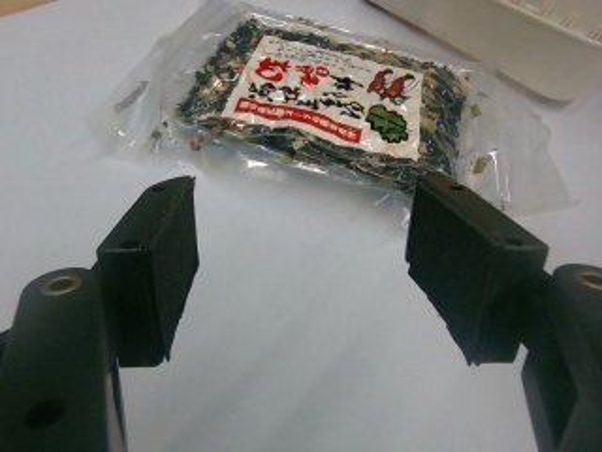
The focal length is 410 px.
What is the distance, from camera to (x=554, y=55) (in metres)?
0.293

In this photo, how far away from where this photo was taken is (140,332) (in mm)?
79

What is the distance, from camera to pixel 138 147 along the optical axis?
0.231m

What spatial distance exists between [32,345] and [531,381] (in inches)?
3.30

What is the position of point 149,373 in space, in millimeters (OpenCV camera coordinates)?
(-62, 61, 163)

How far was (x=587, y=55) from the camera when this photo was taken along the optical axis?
0.925 ft

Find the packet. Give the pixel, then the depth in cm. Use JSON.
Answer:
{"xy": [322, 104], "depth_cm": 25.7}

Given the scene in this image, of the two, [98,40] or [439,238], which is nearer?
[439,238]

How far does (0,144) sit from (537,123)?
0.348 metres

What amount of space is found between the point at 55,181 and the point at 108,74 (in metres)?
0.099

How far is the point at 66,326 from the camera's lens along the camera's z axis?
6.2 centimetres

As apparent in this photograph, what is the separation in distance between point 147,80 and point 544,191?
26.0 cm

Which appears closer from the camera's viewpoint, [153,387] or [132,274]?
[132,274]

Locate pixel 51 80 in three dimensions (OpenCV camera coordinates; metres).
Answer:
(-0.166, -0.097, 0.261)

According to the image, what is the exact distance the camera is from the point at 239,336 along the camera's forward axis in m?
0.179

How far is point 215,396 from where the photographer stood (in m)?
0.163

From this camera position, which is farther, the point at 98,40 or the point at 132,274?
the point at 98,40

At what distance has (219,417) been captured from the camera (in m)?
0.158
